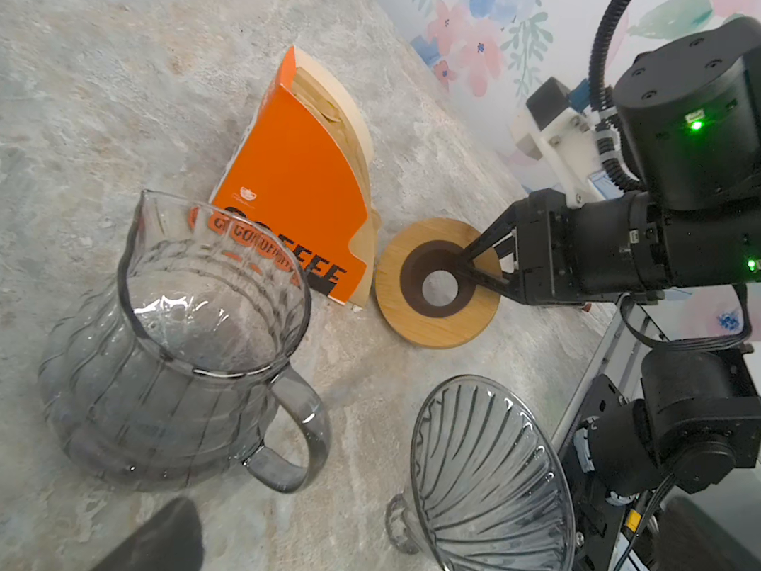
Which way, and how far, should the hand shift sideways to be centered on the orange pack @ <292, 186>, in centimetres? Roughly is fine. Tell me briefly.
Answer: The side-to-side move that centers the gripper on the orange pack @ <292, 186> is 9 centimetres left.
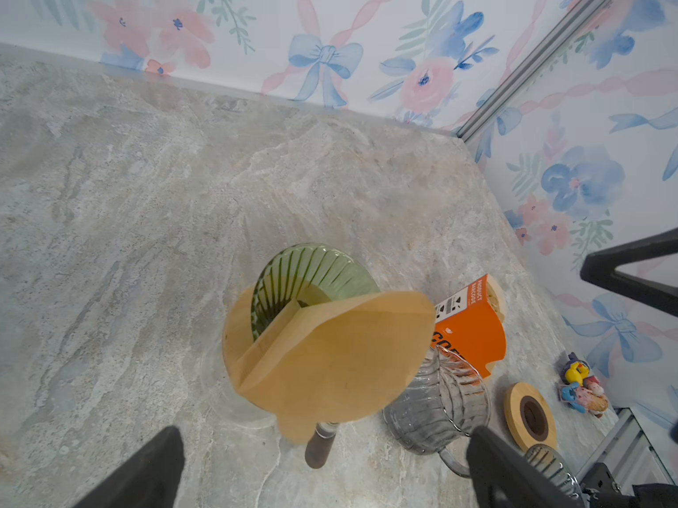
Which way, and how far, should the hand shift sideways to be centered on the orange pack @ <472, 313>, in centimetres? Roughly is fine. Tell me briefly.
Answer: The side-to-side move that centers the gripper on the orange pack @ <472, 313> is 19 centimetres right.
